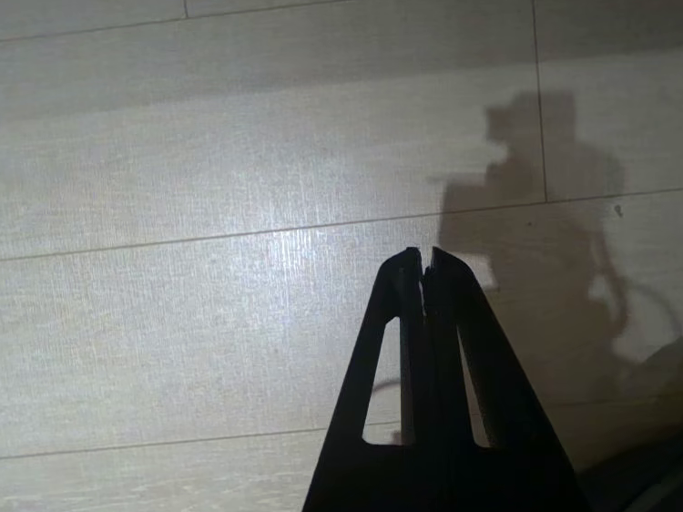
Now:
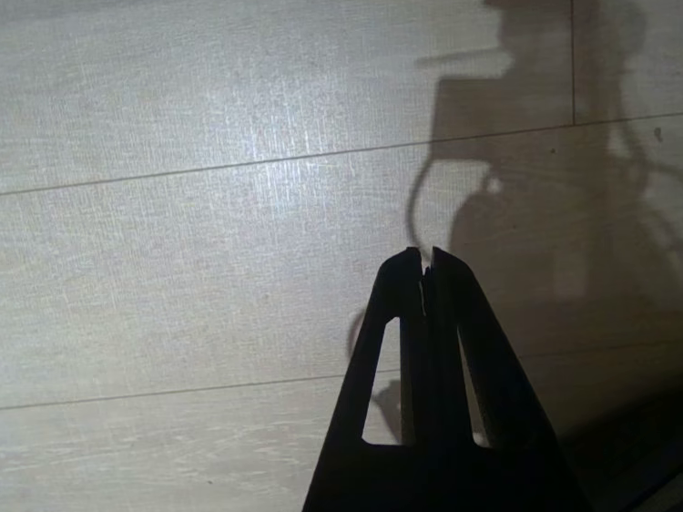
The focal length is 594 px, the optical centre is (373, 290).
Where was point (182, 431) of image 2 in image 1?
[190, 481]
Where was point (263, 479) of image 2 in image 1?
out of view
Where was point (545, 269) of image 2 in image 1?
[526, 328]
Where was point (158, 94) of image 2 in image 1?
[192, 172]
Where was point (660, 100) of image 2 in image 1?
[618, 182]
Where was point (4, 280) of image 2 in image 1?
[40, 332]
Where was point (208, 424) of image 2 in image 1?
[216, 474]
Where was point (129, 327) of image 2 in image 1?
[150, 378]
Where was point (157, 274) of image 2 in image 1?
[179, 329]
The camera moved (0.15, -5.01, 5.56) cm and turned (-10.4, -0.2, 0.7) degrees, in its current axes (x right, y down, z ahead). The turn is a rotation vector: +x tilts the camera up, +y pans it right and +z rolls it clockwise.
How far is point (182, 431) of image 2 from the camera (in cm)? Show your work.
Same point in image 1: (190, 481)
Lens distortion: small
With the camera's turn undone = (190, 481) rotated by (10.4, 0.2, -0.7) degrees = (201, 369)
Parallax in y = 369 − 431 = -62 px
Pixels from centre = 369 − 290 = 79 px
Depth = (focal length × move down − pixels from centre × move ahead) ÷ parallax = (594 × (-5.01) − 79 × 5.56) ÷ (-62) = (-2975.94 − 439.24) ÷ (-62) = -3415.18 ÷ (-62) = 55.1 cm
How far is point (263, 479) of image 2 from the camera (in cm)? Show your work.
Same point in image 1: out of view, so can't triangulate
Estimated depth ≈ 57.0 cm
